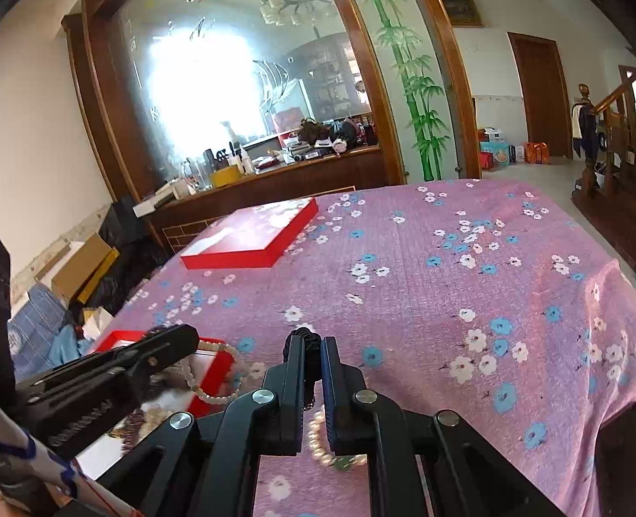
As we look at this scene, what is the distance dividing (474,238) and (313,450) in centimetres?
34.6

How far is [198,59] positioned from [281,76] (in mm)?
434

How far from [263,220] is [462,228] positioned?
389 millimetres

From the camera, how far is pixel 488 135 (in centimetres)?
294.9

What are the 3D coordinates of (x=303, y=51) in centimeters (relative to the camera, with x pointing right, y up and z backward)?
(-4.4, 72.6, -72.4)

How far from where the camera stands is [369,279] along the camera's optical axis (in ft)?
1.124

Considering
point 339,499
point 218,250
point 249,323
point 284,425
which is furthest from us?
point 218,250

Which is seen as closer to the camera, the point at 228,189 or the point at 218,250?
the point at 218,250

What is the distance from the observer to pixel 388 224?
465 millimetres

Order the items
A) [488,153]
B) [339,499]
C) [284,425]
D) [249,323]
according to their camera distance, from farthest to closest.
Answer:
1. [488,153]
2. [249,323]
3. [339,499]
4. [284,425]

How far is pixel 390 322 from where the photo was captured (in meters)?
0.268

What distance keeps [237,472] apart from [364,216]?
503mm

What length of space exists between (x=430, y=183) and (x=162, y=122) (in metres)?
1.273

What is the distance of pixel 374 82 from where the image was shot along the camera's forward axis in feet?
2.026

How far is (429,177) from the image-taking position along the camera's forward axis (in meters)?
0.857

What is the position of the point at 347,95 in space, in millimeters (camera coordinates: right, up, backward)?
(102, 551, -776)

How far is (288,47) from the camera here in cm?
72.5

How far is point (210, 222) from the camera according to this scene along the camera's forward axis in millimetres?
1000

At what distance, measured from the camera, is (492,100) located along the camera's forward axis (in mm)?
2696

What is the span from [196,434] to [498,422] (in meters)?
0.204

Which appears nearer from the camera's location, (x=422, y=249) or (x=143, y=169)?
(x=422, y=249)

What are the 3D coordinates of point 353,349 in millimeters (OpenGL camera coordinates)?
(35, -89, -249)

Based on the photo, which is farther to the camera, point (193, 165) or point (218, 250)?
point (193, 165)
